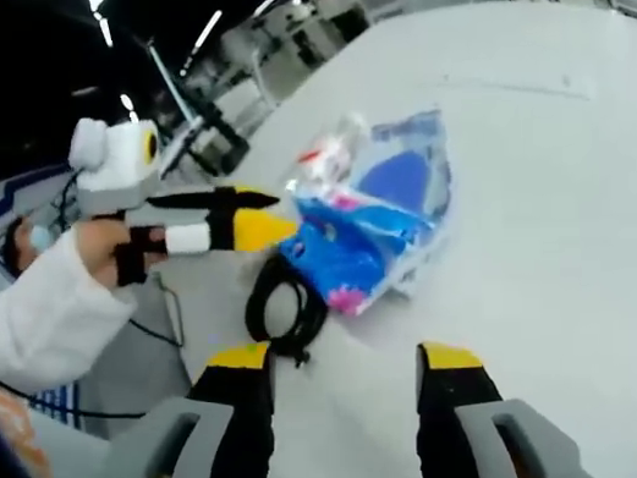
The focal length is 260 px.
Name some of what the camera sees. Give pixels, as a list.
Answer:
- white sleeve (38,309)

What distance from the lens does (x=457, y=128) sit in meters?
0.251

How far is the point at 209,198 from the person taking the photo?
0.794 ft

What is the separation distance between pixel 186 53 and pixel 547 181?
17.586 feet

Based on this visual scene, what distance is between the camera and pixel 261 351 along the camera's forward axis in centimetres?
9.0

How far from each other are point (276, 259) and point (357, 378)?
15.7 cm

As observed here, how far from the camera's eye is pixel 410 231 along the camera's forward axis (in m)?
0.172

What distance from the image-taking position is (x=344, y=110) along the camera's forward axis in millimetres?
432

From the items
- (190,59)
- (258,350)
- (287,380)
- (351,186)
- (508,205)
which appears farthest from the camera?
(190,59)

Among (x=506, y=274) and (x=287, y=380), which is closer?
(x=506, y=274)

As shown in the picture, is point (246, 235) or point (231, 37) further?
point (231, 37)

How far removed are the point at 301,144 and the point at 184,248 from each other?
345 millimetres

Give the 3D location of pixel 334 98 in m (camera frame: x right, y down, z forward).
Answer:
(0.029, -0.298, 0.492)

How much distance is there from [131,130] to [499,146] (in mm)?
329

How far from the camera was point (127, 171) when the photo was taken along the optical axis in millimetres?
145

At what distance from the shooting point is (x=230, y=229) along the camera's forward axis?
17.5 cm

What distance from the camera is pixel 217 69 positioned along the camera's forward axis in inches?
147.06

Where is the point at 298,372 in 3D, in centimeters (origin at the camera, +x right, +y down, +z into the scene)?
(-2.0, 12.4, 21.8)
